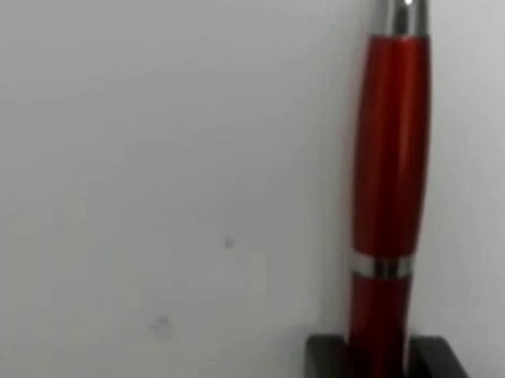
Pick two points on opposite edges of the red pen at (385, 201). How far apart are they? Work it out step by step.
True size ≈ 1.3 cm
Edges: (354, 200), (422, 204)
Apparent size = √((422 − 354)² + (204 − 200)²) = 68 px
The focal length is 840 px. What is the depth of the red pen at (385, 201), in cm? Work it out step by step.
Distance from the camera = focal length × true size ÷ apparent size = 840 × 1.3 ÷ 68 = 16.1 cm
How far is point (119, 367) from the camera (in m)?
0.18
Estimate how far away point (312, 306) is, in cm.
17.7
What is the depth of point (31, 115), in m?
0.16
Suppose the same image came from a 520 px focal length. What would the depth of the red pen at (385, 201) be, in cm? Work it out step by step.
Distance from the camera = focal length × true size ÷ apparent size = 520 × 1.3 ÷ 68 = 9.9 cm
